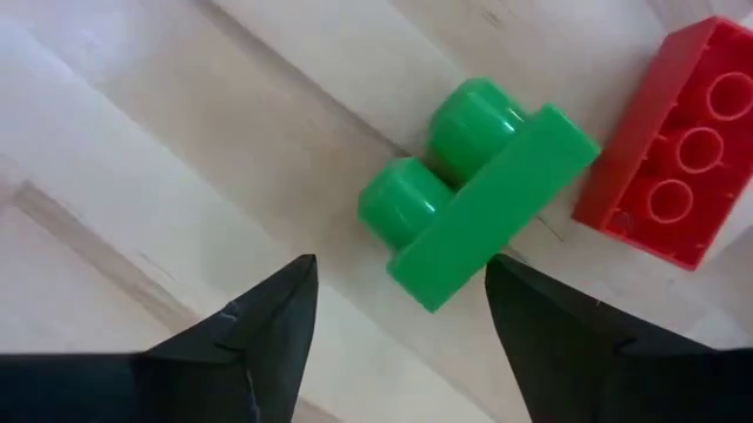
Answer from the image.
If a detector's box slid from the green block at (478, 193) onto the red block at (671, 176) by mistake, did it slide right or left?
right

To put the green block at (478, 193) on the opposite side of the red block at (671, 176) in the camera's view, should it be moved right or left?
right

